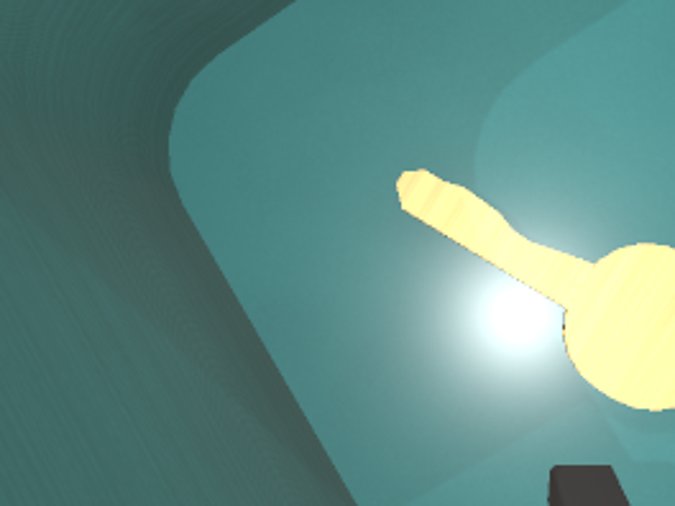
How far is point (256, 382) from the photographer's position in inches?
4.50

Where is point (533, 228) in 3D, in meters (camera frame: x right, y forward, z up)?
(0.032, 0.119, 0.004)

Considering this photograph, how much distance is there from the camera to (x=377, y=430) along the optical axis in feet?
0.401

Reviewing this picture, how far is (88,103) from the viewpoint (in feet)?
0.363

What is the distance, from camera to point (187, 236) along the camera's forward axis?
0.126 metres

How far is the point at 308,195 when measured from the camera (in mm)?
128

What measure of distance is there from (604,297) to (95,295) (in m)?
0.074

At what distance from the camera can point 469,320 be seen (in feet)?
0.395

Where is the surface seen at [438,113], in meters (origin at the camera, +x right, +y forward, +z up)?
(0.017, 0.125, 0.023)

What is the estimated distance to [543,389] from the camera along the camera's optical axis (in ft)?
0.382

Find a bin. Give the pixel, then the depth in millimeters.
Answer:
[361,397], 123 millimeters

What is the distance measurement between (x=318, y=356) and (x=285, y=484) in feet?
0.095

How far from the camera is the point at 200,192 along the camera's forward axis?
13.3 cm

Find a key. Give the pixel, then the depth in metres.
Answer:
(602, 300), 0.112 metres
